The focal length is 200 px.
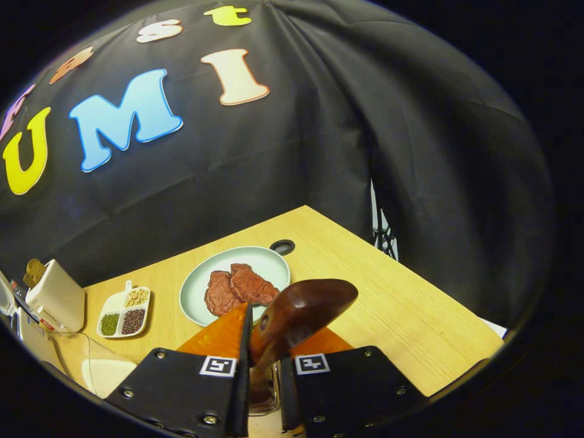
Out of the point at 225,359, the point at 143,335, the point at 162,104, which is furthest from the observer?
the point at 162,104

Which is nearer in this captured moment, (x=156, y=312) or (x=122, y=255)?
(x=156, y=312)

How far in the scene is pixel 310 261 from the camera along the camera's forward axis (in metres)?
0.34

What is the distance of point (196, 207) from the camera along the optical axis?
511 mm

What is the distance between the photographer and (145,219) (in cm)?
44.6

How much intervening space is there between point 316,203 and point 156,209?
1.640ft

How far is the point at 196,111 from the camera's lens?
426 mm

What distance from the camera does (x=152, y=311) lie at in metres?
0.26

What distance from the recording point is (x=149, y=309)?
259 millimetres

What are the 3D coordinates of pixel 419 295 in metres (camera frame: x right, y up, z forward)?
(0.193, -0.122, 0.221)

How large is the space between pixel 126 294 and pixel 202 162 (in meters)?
0.44

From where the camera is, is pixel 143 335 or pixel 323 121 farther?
pixel 323 121

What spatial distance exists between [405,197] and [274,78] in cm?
58.9

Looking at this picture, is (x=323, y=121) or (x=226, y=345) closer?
(x=226, y=345)

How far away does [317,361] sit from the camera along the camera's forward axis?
63 mm

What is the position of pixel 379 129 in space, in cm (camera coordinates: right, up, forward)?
(27.3, 30.0, 48.9)

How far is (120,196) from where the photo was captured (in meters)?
0.39

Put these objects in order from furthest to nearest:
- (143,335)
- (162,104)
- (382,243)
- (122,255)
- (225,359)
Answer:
(382,243) > (122,255) > (162,104) > (143,335) > (225,359)

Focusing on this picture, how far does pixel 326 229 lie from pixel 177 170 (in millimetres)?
432

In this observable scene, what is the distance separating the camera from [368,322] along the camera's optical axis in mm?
207

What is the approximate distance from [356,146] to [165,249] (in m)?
0.70

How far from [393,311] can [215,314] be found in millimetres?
254

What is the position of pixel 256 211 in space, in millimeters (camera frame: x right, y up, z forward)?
(-108, 27, 588)
